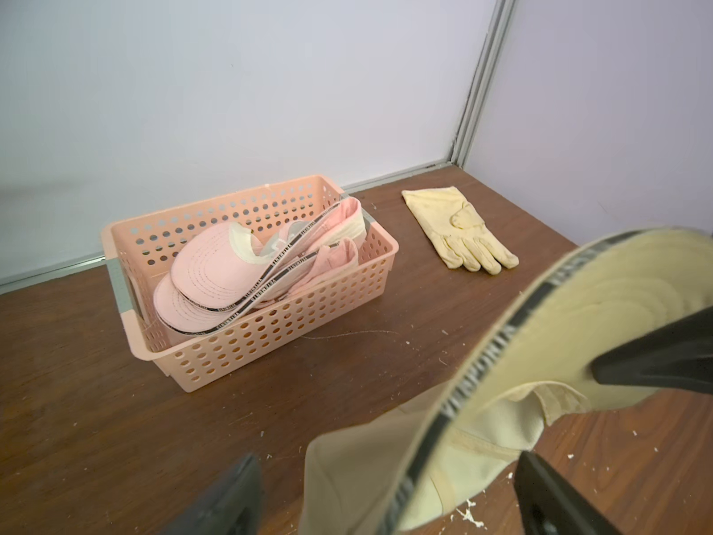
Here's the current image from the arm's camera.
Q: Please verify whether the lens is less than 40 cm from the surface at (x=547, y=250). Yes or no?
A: No.
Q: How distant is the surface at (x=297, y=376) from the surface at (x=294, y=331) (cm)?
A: 5.0
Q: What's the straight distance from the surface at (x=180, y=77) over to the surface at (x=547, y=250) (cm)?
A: 63.6
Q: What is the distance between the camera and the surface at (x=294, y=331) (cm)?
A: 37.1
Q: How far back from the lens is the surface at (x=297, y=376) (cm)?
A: 34.8
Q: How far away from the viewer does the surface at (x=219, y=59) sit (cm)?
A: 42.4
